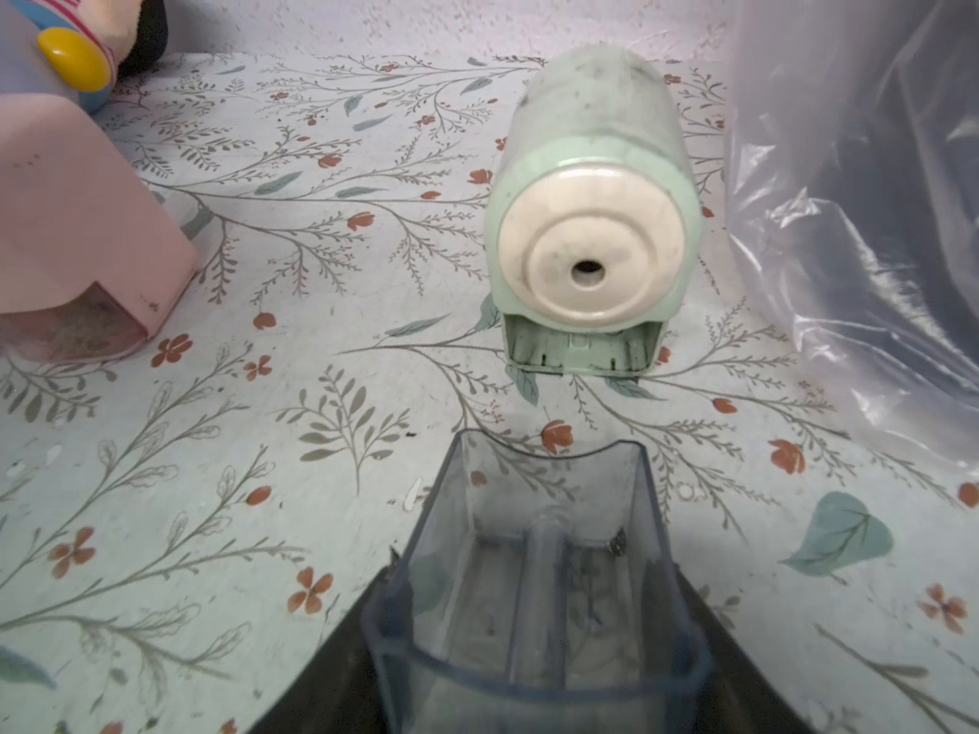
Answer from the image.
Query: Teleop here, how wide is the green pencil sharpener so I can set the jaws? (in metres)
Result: about 0.052 m
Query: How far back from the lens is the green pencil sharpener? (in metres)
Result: about 0.094 m
